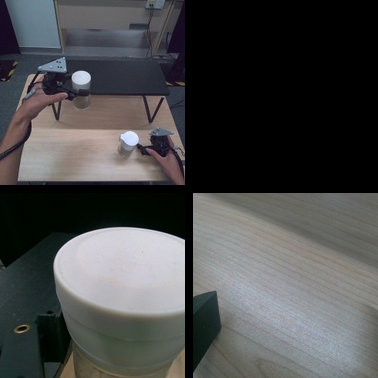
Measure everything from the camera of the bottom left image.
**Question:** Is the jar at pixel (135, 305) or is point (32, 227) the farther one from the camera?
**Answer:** point (32, 227)

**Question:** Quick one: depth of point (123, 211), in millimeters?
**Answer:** 826 mm

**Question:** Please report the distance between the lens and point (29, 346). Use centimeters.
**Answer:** 6.2 cm

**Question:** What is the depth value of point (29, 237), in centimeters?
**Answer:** 135.9 cm

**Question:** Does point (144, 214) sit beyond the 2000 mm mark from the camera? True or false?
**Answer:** false

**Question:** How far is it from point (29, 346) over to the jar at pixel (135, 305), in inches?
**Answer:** 1.6 in

